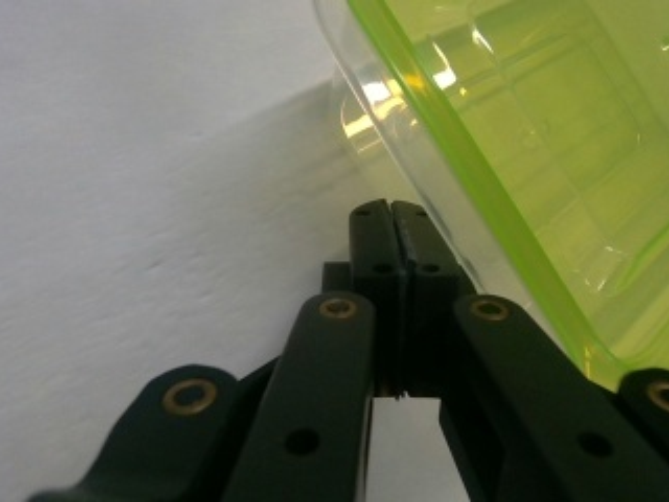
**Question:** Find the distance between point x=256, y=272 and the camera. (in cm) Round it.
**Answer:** Maybe 11 cm.

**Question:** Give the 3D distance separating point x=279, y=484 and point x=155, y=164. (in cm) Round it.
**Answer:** 8 cm or so.

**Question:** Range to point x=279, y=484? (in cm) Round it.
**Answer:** 5 cm or so.

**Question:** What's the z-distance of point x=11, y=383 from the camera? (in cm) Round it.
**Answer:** I'd estimate 9 cm.

